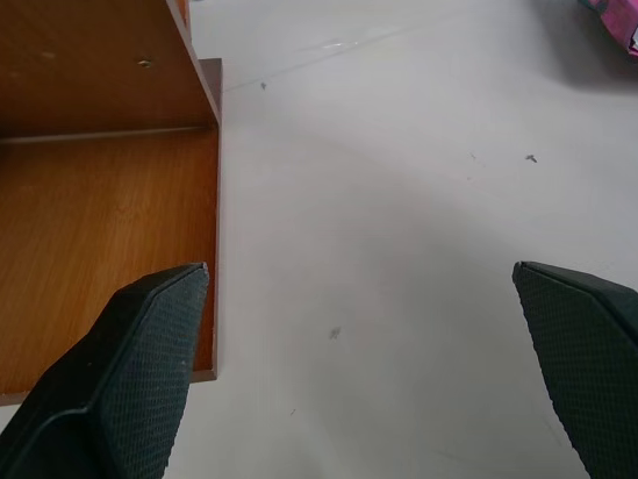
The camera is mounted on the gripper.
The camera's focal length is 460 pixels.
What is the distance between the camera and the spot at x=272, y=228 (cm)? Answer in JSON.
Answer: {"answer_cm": 24.7}
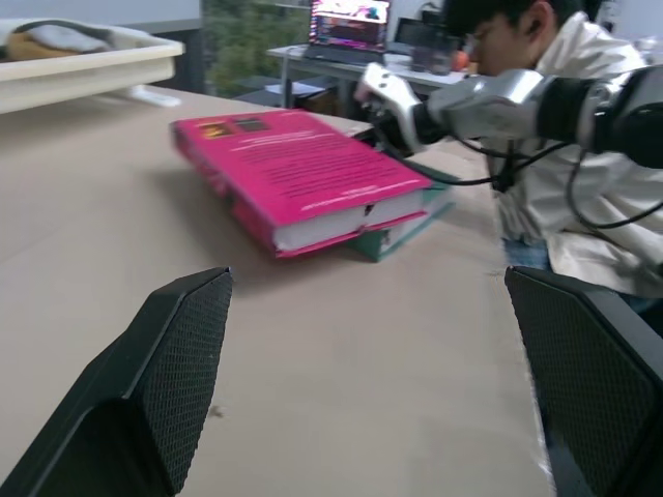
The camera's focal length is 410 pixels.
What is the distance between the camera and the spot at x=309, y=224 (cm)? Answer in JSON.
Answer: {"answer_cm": 28.7}
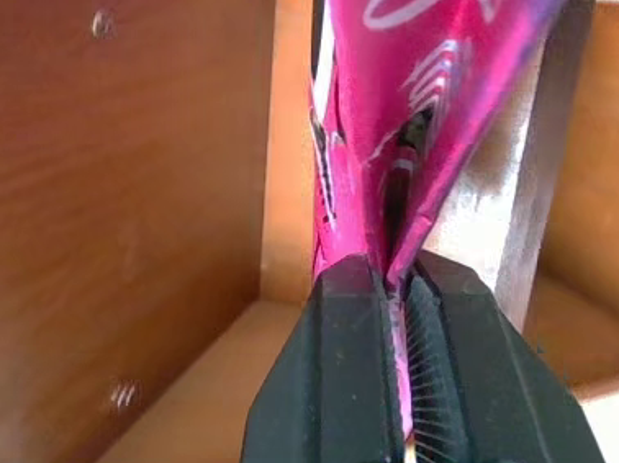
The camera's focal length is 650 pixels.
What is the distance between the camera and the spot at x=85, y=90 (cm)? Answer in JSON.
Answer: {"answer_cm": 20.6}
